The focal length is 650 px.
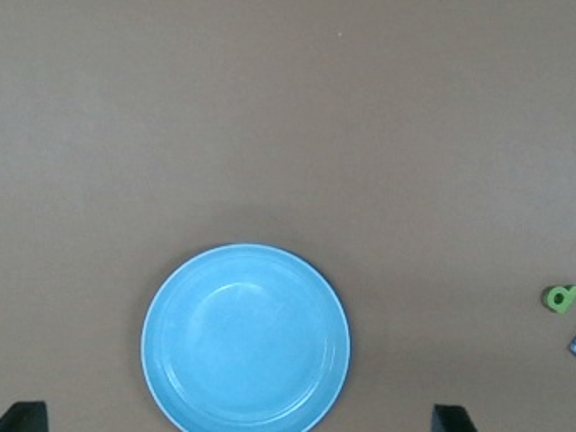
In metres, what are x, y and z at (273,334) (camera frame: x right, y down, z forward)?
(-0.014, 0.117, 0.647)

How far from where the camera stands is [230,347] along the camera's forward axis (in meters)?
0.644

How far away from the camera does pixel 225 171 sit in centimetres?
64.8

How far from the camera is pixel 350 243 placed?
0.656m

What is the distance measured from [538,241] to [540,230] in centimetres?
1.2

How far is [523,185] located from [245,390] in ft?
1.149

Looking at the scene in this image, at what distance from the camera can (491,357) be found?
0.665 meters

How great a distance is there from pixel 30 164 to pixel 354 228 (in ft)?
1.076

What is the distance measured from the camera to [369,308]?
2.157 feet

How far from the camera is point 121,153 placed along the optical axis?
2.108 feet

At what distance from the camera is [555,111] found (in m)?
0.668

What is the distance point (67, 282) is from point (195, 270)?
0.129 m

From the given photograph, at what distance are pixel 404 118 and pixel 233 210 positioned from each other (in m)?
0.197

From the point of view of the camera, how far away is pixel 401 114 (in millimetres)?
659

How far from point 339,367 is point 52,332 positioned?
0.284 meters

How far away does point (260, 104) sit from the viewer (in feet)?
2.132

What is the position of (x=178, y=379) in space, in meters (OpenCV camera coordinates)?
(-0.108, 0.160, 0.640)

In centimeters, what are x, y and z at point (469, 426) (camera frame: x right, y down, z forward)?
(3.9, 4.5, 14.0)
